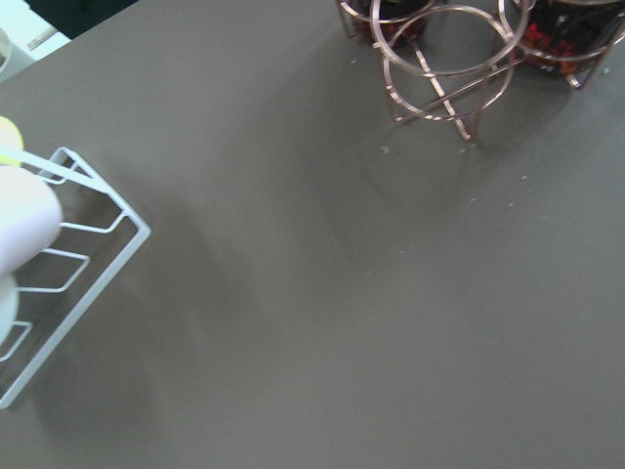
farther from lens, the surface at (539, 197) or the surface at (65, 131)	the surface at (65, 131)
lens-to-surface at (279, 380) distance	0.364 meters
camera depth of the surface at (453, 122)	0.364 meters
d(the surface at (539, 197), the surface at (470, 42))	0.140 meters
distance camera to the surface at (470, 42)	0.371 meters
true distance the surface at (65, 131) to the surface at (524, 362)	0.466 meters
